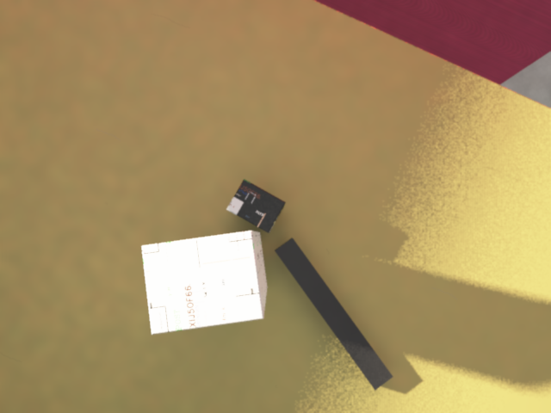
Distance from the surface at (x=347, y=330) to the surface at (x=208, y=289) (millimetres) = 175
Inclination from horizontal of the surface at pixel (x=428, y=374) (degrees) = 0
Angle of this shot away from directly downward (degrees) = 4
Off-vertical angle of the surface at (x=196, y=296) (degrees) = 90
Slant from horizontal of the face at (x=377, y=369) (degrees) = 0
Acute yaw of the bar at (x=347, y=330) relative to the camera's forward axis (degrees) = 40
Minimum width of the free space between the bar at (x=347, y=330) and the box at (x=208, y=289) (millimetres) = 11
